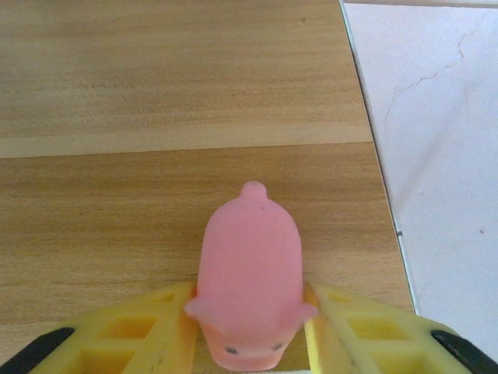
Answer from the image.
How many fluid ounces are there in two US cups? Two US cups equal 16 US fluid ounces.
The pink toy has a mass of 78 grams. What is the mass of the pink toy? The pink toy has a mass of 78 grams.
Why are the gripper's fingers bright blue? They aren't blue; the gripper's fingers are yellow with black parts.
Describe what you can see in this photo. A small pink animal-shaped toy sits between two yellow gripper fingers at the bottom of the view. Beneath it is a brown wood-grain surface, and a pale, whitish surface with faint marks runs along the right side.
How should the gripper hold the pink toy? Gently, by the sides of its body.
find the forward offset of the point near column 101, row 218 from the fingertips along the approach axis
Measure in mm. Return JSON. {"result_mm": 25}
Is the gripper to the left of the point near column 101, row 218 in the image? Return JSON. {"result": false}
